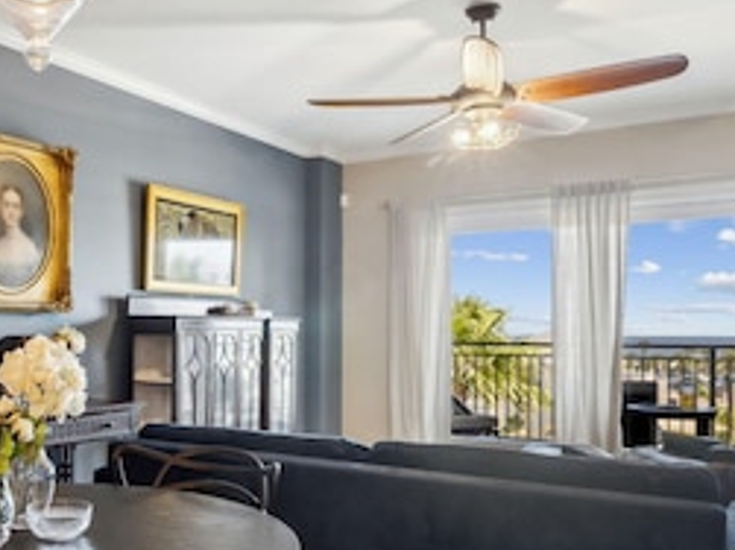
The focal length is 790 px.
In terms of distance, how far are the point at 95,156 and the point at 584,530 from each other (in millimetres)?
3357

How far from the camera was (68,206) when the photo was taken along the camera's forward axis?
13.3 ft

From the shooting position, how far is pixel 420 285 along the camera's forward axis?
6646mm

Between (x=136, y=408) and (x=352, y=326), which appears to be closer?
(x=136, y=408)

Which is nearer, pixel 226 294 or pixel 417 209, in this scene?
pixel 226 294

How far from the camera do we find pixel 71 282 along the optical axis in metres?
4.14

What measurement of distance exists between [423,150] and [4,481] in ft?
18.2

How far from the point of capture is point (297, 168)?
6720 mm

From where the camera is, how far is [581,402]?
19.4 ft

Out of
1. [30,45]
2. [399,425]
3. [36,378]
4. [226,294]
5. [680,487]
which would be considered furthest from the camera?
[399,425]

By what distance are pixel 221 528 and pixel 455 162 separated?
17.1ft

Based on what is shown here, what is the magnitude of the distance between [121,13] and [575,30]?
2.21 meters

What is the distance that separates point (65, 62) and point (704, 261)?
5.29 metres

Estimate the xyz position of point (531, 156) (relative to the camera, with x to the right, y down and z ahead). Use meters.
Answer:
(1.13, -0.85, 6.45)

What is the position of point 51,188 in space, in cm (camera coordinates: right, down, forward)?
(-169, -46, 399)

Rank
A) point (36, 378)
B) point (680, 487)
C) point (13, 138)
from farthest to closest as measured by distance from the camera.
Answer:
1. point (13, 138)
2. point (680, 487)
3. point (36, 378)

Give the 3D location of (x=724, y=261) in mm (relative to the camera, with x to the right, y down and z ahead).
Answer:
(2721, -50, 7151)

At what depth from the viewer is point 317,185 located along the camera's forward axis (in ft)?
22.4

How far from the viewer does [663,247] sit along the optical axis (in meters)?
7.13

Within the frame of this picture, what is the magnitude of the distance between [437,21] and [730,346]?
4.01m

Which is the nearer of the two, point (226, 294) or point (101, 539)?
point (101, 539)

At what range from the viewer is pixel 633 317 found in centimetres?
705

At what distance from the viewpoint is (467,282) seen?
24.7ft
